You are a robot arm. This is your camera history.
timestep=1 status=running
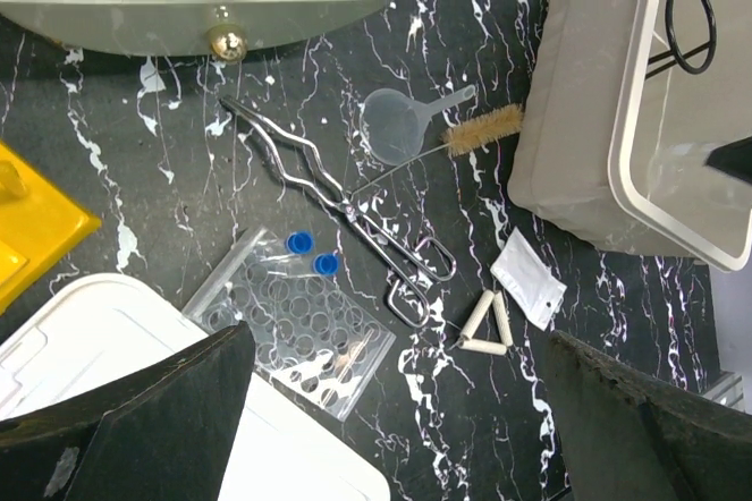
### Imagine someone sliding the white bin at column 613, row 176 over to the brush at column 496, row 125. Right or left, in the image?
Left.

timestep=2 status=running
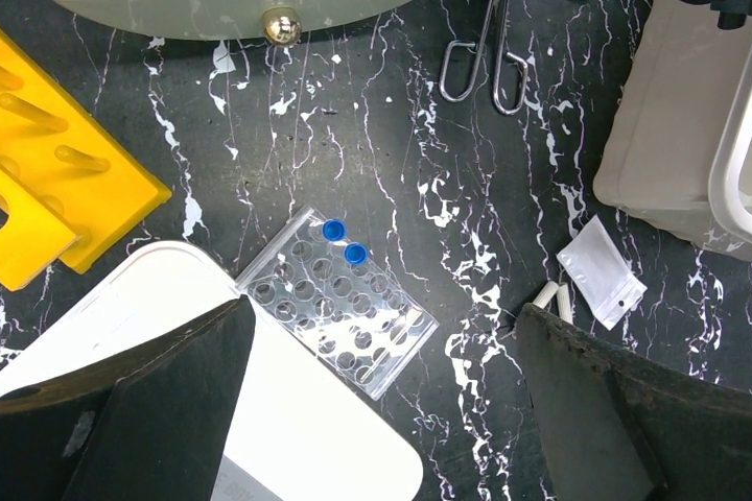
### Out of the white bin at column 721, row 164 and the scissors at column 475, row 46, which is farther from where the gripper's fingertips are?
The scissors.

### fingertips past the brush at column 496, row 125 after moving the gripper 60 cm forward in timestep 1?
Yes.

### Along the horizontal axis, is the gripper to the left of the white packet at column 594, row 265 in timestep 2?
Yes.

